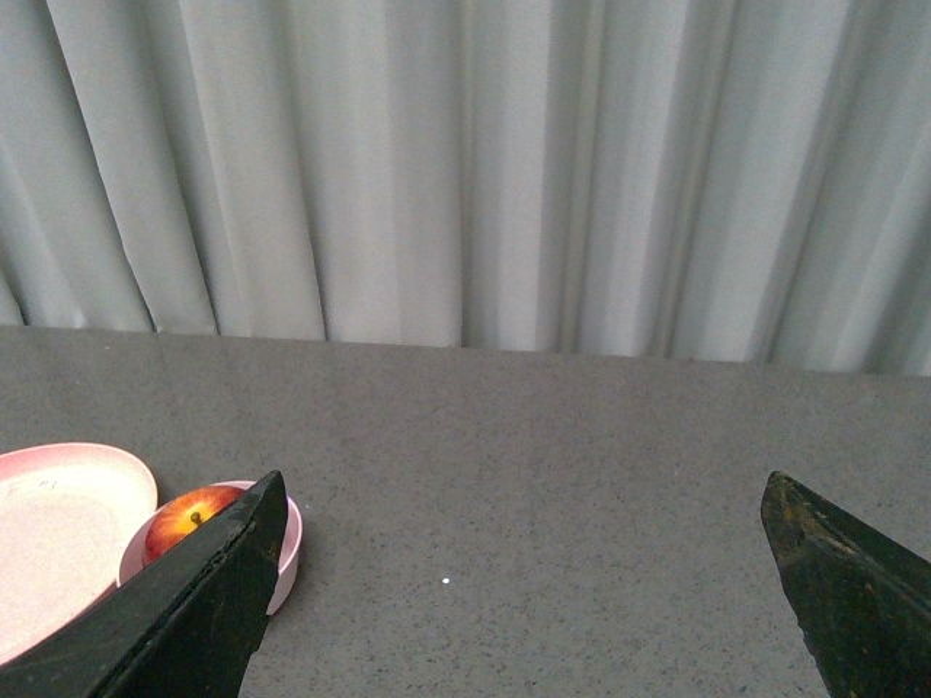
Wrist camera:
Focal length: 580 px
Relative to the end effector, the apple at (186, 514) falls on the left.
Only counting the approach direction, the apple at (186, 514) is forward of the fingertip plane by 21 centimetres.
